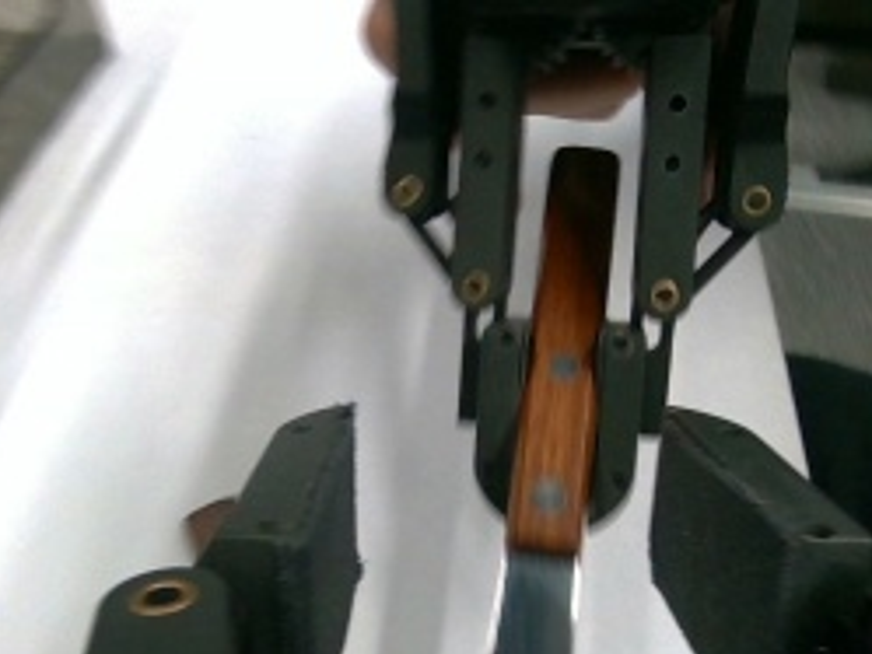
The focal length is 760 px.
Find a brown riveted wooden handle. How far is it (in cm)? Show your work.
Pixel: (551, 456)
Opposite edges: (531, 347), (594, 354)
Size in the image = √((594 - 531)² + (354 - 347)²) = 63 px
Actual size ≈ 1.2 cm
Depth = focal length · actual size / size in the image = 760 · 1.2 / 63 = 14.5 cm
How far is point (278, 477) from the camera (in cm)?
8.5
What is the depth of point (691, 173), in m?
0.136
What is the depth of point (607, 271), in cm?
15.6
